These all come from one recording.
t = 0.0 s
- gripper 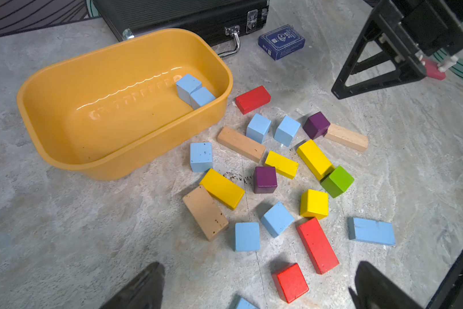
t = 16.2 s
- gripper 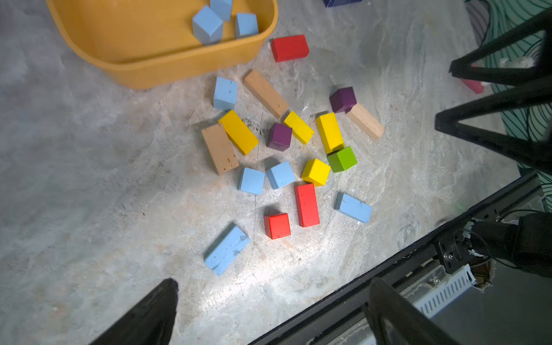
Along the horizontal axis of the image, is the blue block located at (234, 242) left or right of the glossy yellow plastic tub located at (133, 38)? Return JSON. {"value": "right"}
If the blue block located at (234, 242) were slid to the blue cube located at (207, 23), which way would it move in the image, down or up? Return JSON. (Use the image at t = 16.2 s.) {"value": "up"}
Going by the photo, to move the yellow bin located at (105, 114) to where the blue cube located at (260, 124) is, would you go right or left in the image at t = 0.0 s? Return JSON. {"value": "right"}
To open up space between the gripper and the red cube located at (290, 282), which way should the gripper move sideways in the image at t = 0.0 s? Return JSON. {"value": "left"}
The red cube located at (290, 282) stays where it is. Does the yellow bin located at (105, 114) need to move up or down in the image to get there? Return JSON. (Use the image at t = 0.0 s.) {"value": "down"}
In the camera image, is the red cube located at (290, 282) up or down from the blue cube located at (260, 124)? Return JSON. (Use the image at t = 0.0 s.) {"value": "down"}
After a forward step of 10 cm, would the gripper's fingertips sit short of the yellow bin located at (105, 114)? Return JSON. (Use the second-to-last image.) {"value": true}
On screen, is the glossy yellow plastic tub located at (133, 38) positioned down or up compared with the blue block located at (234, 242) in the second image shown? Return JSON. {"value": "up"}
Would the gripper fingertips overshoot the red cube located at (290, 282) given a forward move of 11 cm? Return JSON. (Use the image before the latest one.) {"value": true}
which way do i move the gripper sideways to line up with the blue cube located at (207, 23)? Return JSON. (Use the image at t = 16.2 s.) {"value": "left"}
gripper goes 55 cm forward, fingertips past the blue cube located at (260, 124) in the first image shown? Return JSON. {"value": true}
